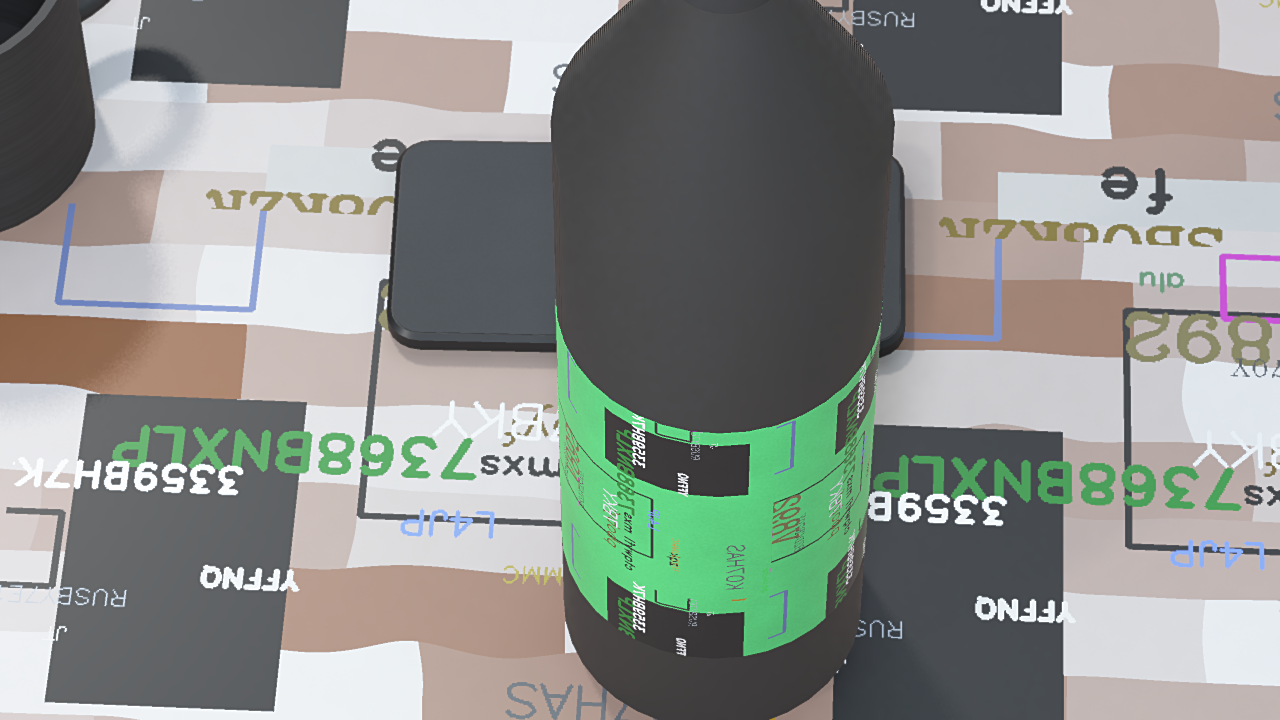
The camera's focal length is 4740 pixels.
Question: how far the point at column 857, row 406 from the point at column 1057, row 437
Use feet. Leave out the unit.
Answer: 0.6

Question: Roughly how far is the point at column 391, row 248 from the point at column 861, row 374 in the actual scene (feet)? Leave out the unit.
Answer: 0.8

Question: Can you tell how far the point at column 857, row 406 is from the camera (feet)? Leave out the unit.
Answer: 4.2

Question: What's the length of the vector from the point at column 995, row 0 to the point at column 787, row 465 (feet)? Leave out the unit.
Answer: 1.0

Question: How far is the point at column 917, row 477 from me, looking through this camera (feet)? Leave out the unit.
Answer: 4.7

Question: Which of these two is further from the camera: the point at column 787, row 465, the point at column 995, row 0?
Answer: point at column 995, row 0

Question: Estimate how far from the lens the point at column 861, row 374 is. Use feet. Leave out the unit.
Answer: 4.2

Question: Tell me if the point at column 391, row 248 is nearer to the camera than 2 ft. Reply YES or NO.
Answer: NO

